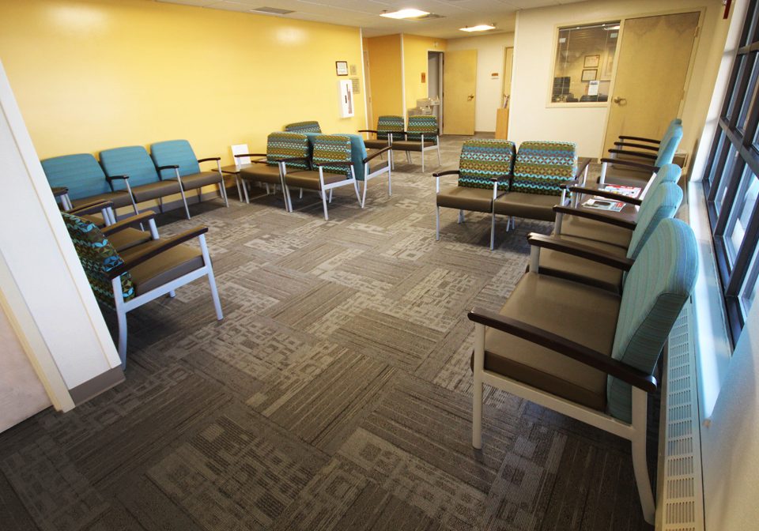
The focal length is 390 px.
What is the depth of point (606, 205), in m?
2.871
